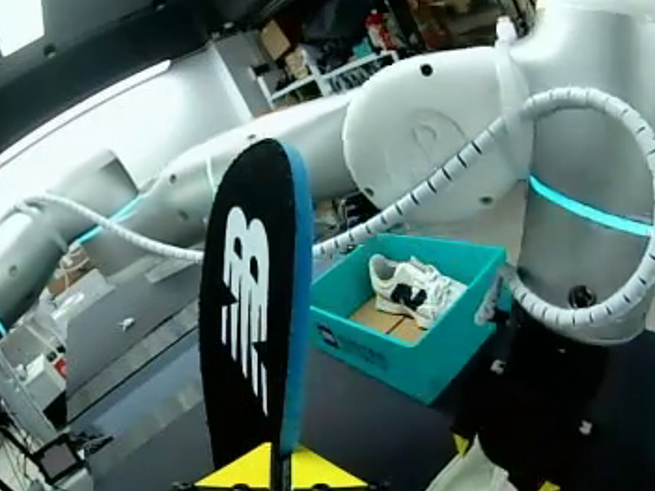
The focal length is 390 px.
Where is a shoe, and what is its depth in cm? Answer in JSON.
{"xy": [409, 288], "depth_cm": 79.8}
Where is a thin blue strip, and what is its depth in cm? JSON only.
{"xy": [542, 187], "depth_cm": 16.6}
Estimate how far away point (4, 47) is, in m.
1.453
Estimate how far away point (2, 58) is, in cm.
269.7
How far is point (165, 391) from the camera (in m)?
1.205
